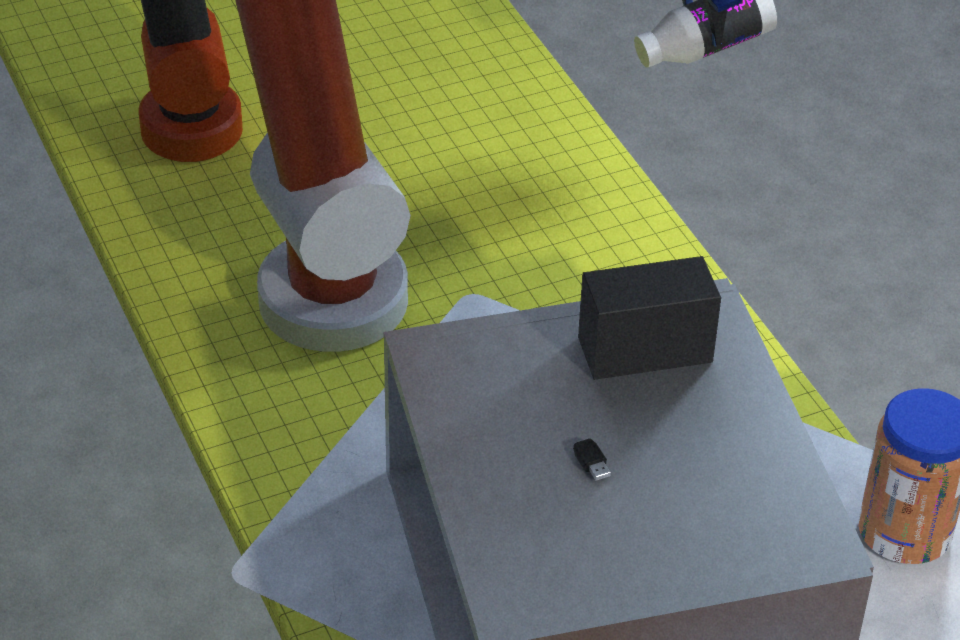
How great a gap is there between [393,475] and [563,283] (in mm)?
295

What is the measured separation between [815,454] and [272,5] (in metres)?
0.538

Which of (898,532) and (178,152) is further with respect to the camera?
(178,152)

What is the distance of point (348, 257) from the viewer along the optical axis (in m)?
1.835

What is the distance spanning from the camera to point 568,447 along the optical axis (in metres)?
1.597

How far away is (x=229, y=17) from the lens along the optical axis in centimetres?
226.2

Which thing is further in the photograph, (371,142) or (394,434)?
(371,142)

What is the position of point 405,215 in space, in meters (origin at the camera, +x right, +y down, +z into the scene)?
(-0.064, -0.089, 1.834)

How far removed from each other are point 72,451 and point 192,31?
116.9 centimetres

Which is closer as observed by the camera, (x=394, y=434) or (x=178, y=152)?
(x=394, y=434)

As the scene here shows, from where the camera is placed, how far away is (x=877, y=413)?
122.86 inches

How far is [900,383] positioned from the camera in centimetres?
316.7

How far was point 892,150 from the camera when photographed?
356.6cm

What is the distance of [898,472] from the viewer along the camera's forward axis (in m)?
1.662

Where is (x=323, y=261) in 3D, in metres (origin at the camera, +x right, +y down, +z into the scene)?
(-0.133, -0.050, 1.824)

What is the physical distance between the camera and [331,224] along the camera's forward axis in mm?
1801

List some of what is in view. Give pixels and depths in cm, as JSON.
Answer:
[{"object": "bottle", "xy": [695, 32], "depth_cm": 190.9}, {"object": "box", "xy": [648, 317], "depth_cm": 161.4}]

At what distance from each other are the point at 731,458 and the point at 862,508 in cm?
19.6
